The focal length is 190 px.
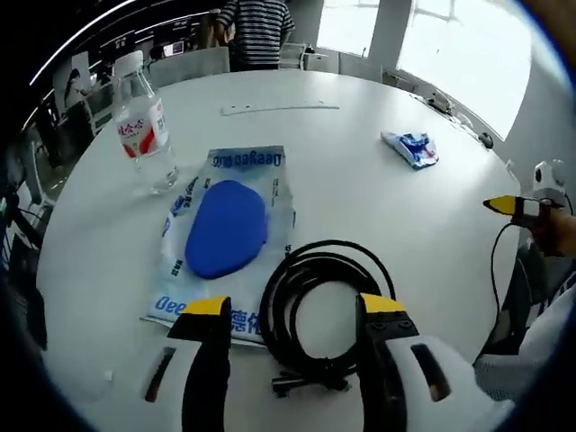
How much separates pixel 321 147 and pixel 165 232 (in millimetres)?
252

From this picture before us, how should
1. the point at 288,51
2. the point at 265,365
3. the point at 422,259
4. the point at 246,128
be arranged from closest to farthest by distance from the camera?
the point at 265,365, the point at 422,259, the point at 246,128, the point at 288,51

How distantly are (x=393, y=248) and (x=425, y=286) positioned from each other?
0.190ft

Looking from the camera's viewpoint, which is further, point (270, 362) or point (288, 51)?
point (288, 51)

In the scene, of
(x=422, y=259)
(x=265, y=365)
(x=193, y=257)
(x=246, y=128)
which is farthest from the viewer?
(x=246, y=128)

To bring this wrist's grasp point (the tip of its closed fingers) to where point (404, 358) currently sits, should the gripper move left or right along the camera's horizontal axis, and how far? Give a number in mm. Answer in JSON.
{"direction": "right", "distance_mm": 43}

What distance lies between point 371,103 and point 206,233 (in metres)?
0.630

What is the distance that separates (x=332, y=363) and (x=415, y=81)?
2849mm

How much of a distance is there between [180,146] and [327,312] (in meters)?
0.318

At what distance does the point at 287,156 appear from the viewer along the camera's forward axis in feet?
0.865

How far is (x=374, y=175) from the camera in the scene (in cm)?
25.9

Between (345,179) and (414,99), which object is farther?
(414,99)

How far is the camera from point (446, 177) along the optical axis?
303 millimetres

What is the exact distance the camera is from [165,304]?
0.108 metres

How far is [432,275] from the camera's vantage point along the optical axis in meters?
0.164

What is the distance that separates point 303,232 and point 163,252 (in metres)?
0.140

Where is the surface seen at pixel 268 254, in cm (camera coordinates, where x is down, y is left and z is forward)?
(3.5, 2.1, 16.1)

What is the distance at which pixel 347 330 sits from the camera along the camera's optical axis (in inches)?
5.09

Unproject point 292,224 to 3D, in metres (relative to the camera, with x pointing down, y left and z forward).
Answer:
(0.011, 0.001, 0.184)

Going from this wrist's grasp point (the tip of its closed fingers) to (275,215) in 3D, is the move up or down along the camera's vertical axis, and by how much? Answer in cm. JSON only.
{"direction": "up", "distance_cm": 4.8}

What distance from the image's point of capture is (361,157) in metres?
0.287

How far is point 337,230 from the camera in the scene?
0.192m

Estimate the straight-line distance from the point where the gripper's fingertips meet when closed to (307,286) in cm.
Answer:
3.2

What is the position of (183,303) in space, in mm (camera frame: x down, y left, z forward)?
(70, 85, 116)

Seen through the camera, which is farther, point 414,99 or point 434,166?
point 414,99

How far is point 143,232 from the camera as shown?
0.529 ft

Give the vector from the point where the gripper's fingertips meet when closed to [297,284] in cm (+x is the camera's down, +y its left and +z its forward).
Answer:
(0.8, -0.6, 2.3)
